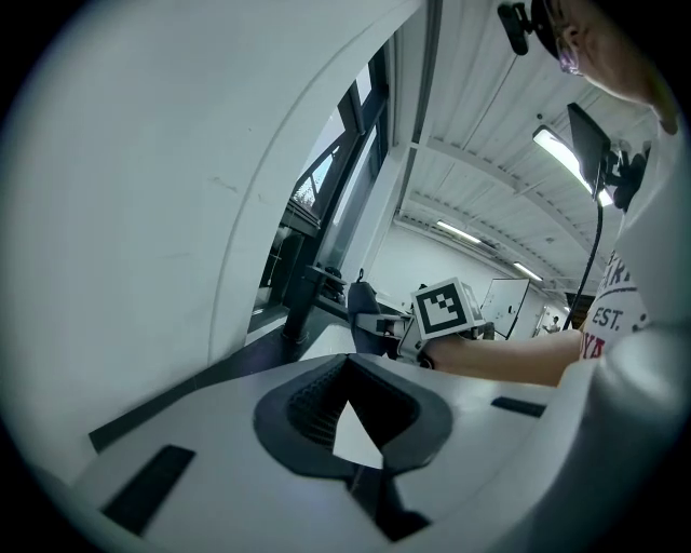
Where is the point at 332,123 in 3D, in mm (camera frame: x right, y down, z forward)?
(-81, -852, 724)

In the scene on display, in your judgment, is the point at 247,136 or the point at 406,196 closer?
the point at 247,136

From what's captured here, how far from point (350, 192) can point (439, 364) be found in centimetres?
174.7

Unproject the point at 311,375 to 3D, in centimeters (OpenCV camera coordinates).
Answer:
(-1.8, 5.2, 7.6)

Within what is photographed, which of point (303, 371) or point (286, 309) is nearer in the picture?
point (303, 371)

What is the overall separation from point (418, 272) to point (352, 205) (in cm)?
314.3

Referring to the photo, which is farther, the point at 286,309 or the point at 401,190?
the point at 401,190

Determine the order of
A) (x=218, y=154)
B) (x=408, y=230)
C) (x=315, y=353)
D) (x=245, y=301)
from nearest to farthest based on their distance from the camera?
(x=218, y=154) < (x=245, y=301) < (x=315, y=353) < (x=408, y=230)

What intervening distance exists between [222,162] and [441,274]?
4832 millimetres

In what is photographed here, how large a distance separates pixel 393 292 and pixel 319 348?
14.036 ft

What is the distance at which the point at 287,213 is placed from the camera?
706 millimetres

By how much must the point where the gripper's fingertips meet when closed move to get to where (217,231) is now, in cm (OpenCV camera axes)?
(-17.5, -10.9, 6.6)

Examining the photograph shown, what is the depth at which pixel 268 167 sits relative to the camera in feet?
0.682

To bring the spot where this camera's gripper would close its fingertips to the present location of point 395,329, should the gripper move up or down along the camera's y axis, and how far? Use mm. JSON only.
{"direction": "down", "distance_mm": 28}

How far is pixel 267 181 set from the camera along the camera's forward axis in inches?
8.64

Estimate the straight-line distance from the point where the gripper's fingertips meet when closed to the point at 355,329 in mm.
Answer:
193

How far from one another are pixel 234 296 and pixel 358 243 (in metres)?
1.738

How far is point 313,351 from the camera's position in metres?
0.369

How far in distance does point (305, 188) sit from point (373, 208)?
3.990ft

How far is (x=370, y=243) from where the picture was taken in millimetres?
1908

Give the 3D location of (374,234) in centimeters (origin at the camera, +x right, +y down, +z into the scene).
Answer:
(32.9, -47.3, 189.6)

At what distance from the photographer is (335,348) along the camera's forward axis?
425mm

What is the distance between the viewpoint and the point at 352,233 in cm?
196.3

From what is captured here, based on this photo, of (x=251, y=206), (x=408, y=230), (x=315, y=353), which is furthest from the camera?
(x=408, y=230)

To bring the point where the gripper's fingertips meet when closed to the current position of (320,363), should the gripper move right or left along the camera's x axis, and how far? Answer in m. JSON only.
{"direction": "left", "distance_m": 0.024}

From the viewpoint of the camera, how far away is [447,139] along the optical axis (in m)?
1.587

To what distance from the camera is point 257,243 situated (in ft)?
0.848
